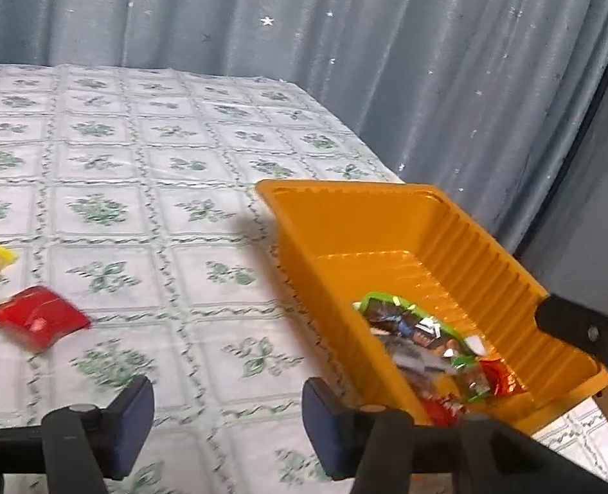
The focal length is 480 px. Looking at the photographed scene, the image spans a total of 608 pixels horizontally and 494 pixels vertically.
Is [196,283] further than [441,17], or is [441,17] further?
[441,17]

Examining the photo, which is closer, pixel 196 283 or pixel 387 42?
pixel 196 283

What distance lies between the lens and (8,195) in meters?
0.367

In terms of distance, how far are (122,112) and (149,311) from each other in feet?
1.156

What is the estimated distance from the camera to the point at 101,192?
413 millimetres

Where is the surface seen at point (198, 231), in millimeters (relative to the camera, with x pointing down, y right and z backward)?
(-14, -92, -413)

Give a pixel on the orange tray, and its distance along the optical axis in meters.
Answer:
(487, 275), 0.420 meters

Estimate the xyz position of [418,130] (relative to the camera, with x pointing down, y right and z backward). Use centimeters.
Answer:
(-26.1, 26.3, -104.4)

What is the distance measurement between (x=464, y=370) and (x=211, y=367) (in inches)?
7.42

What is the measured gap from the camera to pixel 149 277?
0.348 metres

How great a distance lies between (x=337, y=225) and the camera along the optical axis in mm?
433

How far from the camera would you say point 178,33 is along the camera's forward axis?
80.0 cm

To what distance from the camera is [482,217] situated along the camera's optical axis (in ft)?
4.567

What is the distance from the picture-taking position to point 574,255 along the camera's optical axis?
1.193 m

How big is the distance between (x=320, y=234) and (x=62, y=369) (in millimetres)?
249

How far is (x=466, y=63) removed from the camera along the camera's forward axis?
3.630ft

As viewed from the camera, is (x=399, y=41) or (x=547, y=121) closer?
(x=399, y=41)

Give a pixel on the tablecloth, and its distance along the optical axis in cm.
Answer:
(127,173), 45.2 cm

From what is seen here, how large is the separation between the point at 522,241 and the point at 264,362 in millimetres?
1322

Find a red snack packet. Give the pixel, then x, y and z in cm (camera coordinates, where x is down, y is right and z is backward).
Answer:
[38, 315], at (3.9, -15.2, -24.5)
